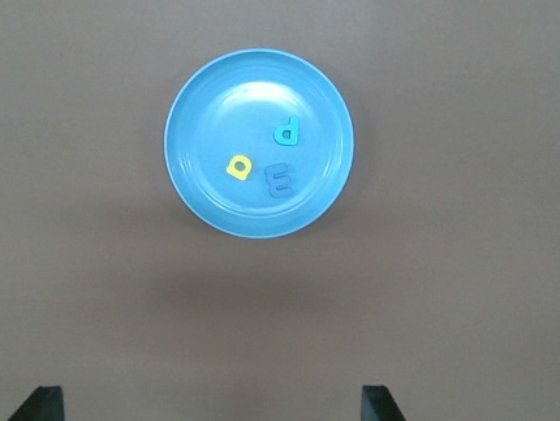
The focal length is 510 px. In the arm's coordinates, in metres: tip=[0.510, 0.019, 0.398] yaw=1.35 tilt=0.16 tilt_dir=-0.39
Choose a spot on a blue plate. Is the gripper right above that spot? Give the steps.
Blue plate: at (258, 136)
Going straight down, the gripper lands at: (246, 173)
Offset right in the picture ≈ 0.013 m
Offset up in the picture ≈ 0.040 m
Picture right, in the arm's axes = (cos(yaw), sin(yaw)) = (cos(1.35), sin(1.35)) = (0.219, 0.976)
Picture up, in the arm's axes = (-sin(yaw), cos(yaw)) = (-0.976, 0.219)
Move = offset right × picture right + offset up × picture up = 0.013 × (0.219, 0.976) + 0.040 × (-0.976, 0.219) = (-0.036, 0.021) m
Goal = tip + move = (0.510, 0.019) + (-0.036, 0.021) = (0.474, 0.040) m
Distance to move = √((-0.036)² + 0.021²) = 0.042 m
Lined up (within 0.02 m)? 0.042 ≥ 0.02, so no
